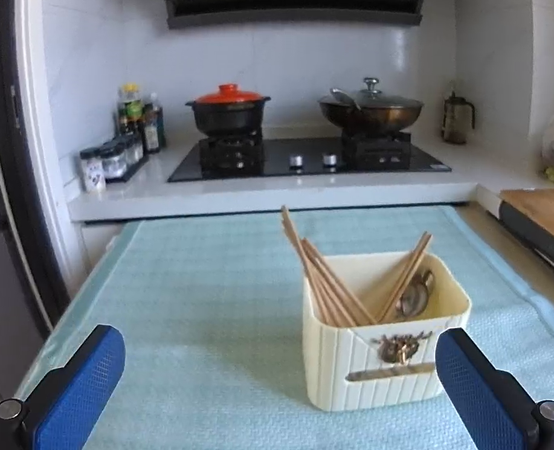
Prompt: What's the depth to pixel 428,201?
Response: approximately 84.8 cm

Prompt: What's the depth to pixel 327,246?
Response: approximately 70.9 cm

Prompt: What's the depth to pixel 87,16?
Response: approximately 86.5 cm

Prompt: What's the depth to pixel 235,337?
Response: approximately 48.4 cm

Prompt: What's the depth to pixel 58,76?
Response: approximately 75.0 cm

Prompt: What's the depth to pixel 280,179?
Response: approximately 89.4 cm

